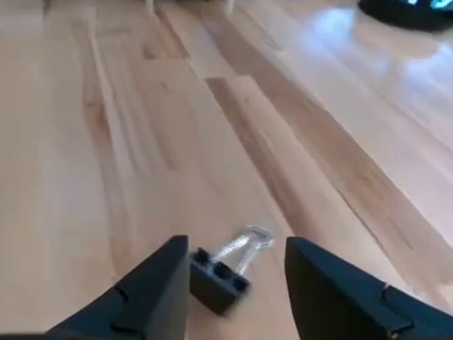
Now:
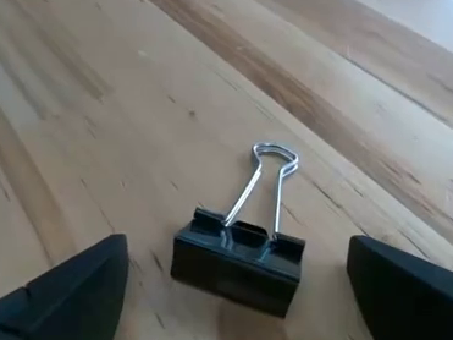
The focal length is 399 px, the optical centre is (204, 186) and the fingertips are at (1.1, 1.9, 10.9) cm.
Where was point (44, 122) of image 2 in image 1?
[137, 178]
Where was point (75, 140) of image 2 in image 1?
[150, 191]
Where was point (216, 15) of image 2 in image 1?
[264, 138]
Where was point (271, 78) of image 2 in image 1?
[279, 186]
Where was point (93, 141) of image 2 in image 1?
[160, 196]
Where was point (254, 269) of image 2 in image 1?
[220, 289]
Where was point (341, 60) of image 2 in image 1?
[334, 191]
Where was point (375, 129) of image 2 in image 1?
[334, 239]
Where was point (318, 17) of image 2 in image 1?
[332, 158]
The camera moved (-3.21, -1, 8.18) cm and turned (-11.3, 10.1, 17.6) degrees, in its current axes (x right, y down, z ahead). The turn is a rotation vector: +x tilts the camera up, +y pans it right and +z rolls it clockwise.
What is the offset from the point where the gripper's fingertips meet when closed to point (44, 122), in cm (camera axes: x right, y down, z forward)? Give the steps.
Match in image 1: (137, 178)
Lens distortion: small
Corrected for the turn = (137, 178) rotated by (11.3, -10.1, -17.6) degrees = (49, 130)
Parallax in y = 130 − 122 = 8 px, too small to triangulate
Depth by eye ≈ 14.3 cm
Right of the camera = (x − centre x) × depth / focal length = (44 − 204) × 14.3 / 399 = -5.7 cm
Down from the camera = (y − centre y) × depth / focal length = (122 − 186) × 14.3 / 399 = -2.3 cm
Offset = (right, down, depth) − fingertips = (-5.7, -2.3, 14.3) − (1.1, 1.9, 10.9) = (-6.8, -4.2, 3.4) cm
Between the fingers? no
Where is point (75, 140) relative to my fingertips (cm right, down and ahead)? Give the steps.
Match in image 1: (150, 191)
Lens distortion: small
Corrected for the turn = (150, 191) rotated by (11.3, -10.1, -17.6) degrees = (67, 139)
Parallax in x = 67 − 75 = -8 px, too small to triangulate
Depth by eye ≈ 13.8 cm
Right of the camera = (x − centre x) × depth / focal length = (75 − 204) × 13.8 / 399 = -4.5 cm
Down from the camera = (y − centre y) × depth / focal length = (140 − 186) × 13.8 / 399 = -1.6 cm
Offset = (right, down, depth) − fingertips = (-4.5, -1.6, 13.8) − (1.1, 1.9, 10.9) = (-5.6, -3.5, 2.9) cm
Between the fingers? no
